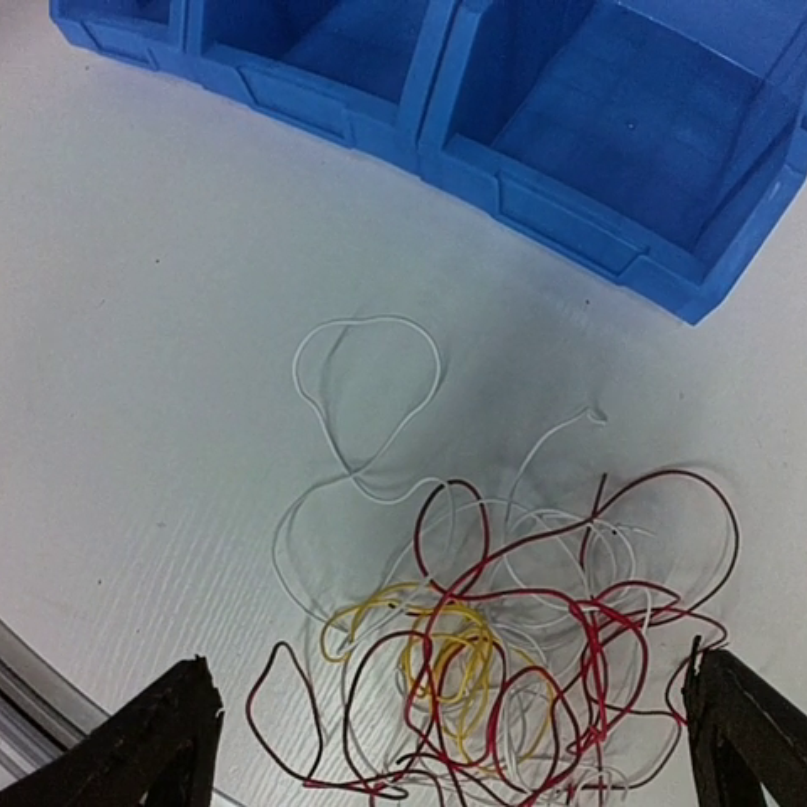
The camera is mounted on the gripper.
How far sideways must you move the gripper to be aligned with the blue bin at (x=636, y=133)? 112 mm to the right
up/down in my cam frame to face the blue bin at (x=636, y=133) up
